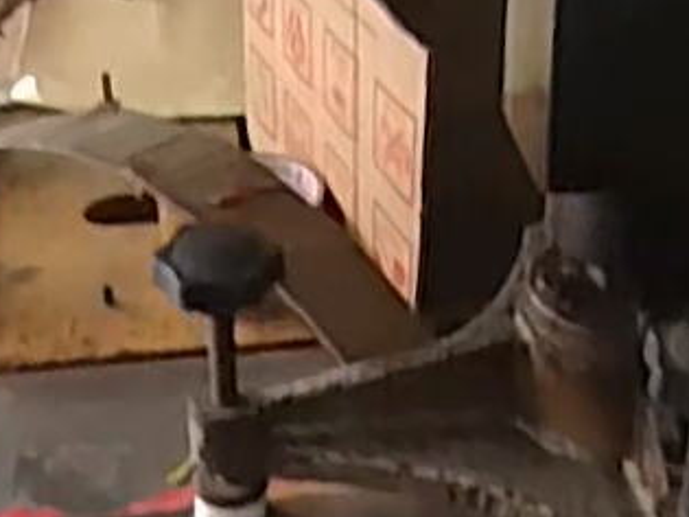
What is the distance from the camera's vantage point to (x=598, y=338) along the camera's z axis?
1.300 feet

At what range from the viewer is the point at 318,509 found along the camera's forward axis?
44.1cm

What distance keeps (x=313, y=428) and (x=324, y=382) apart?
1.5 centimetres

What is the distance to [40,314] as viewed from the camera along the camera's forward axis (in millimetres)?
687

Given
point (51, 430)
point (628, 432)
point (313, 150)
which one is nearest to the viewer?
point (628, 432)

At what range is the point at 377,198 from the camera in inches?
24.93

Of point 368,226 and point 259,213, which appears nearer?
point 259,213

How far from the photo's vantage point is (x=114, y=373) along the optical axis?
62.8 centimetres

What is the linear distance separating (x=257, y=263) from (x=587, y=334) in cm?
9.6

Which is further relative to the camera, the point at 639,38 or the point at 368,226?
the point at 368,226

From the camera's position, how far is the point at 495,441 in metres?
0.41

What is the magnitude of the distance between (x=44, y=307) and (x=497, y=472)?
0.35m

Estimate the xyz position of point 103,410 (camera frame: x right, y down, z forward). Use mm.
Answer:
(-105, 67, 611)

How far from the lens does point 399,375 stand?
41.5 centimetres

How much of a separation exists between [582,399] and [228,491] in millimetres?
112

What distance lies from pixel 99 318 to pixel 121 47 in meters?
0.36

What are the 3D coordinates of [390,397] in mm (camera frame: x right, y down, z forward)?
(14, 41, 415)

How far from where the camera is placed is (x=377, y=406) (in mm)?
415

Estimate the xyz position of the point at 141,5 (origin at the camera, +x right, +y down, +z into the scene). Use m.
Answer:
(-0.152, -0.189, 1.038)

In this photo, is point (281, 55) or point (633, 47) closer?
point (633, 47)

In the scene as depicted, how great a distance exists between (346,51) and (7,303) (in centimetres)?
21.5

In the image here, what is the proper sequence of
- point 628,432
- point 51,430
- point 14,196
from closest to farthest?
1. point 628,432
2. point 51,430
3. point 14,196

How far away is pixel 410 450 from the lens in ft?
1.36
